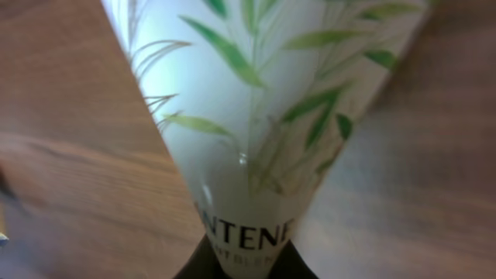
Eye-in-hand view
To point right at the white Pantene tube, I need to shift 1 cm right and 6 cm up.
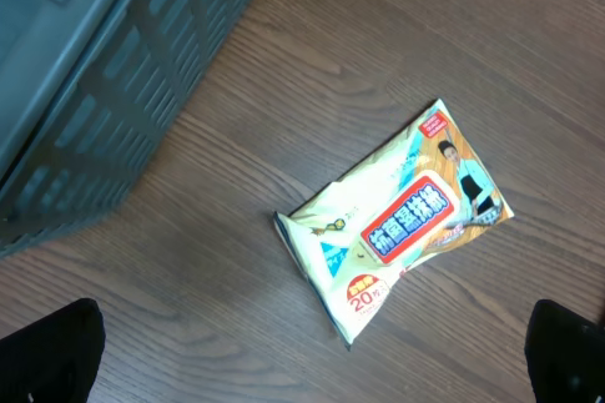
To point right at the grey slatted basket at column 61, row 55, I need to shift 8 cm left and 5 cm up.
